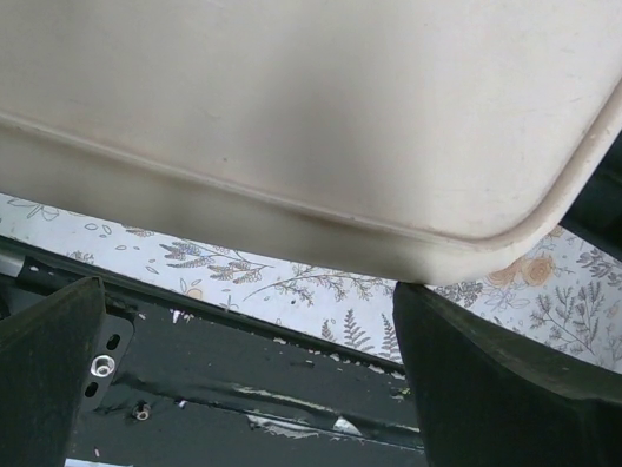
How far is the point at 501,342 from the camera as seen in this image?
10.0cm

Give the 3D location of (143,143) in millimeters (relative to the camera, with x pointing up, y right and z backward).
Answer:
(22, -41, -118)

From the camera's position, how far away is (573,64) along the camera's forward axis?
0.447 ft

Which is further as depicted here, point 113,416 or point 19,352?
point 113,416

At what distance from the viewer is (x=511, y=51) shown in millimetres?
131

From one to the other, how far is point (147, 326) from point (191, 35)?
0.773ft

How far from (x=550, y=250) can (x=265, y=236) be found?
0.376m

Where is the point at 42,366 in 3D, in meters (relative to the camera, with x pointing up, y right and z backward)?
(-0.029, -0.058, -0.104)

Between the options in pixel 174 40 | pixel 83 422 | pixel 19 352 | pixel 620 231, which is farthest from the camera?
pixel 83 422

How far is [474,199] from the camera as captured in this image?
0.460ft

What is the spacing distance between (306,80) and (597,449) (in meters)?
0.093

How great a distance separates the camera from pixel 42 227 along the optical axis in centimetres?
26.6

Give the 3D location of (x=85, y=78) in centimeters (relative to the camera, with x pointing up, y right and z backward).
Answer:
(3.6, -5.2, -11.1)

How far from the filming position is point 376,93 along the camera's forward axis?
127mm

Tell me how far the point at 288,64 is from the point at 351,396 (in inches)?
13.07

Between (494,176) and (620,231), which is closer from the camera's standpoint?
(494,176)

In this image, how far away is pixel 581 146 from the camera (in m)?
0.144

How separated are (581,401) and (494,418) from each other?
26 millimetres

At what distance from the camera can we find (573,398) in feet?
0.237

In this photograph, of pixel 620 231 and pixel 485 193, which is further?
pixel 620 231

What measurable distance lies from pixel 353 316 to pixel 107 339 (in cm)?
17.5

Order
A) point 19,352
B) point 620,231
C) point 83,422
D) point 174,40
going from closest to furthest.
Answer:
point 19,352 → point 174,40 → point 620,231 → point 83,422

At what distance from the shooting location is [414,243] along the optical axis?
13.7 centimetres
